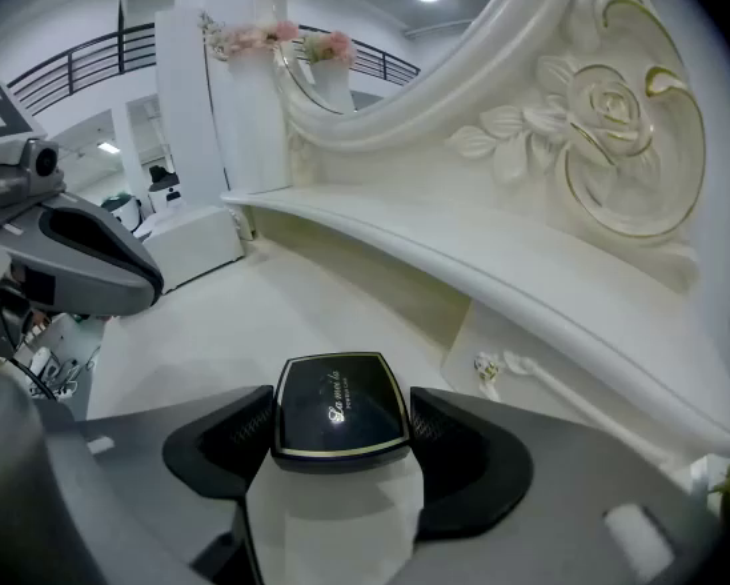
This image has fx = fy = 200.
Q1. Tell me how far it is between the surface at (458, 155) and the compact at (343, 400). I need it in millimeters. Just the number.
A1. 219

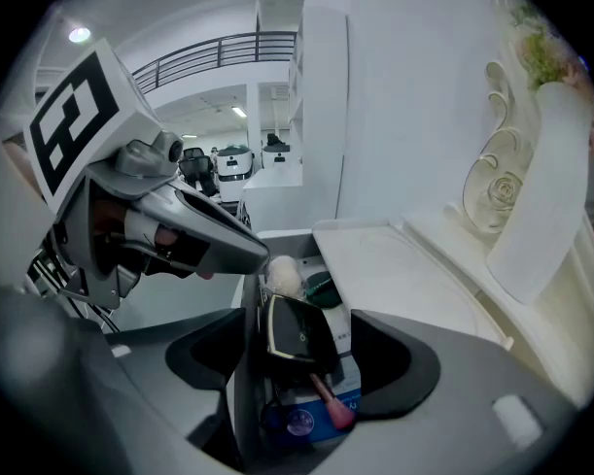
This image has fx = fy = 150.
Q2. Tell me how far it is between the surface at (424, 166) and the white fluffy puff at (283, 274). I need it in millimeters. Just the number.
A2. 443

